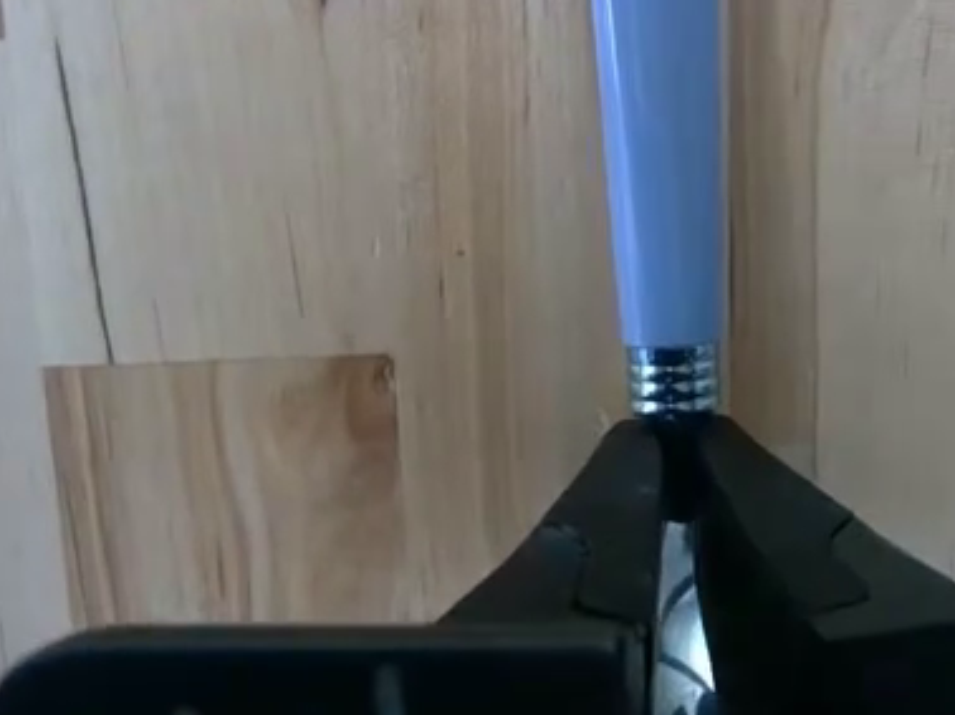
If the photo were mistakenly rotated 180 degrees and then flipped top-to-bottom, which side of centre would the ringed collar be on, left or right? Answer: Left.
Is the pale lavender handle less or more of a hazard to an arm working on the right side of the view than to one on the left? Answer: More.
